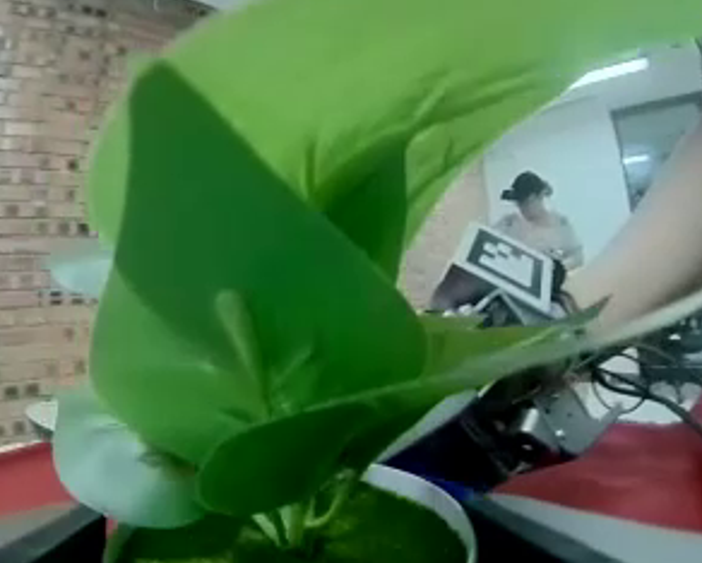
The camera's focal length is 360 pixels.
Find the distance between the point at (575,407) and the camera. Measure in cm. 21.8 cm
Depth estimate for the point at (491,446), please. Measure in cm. 23.4 cm
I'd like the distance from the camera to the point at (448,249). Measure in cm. 375.5 cm
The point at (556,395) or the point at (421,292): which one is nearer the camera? the point at (556,395)
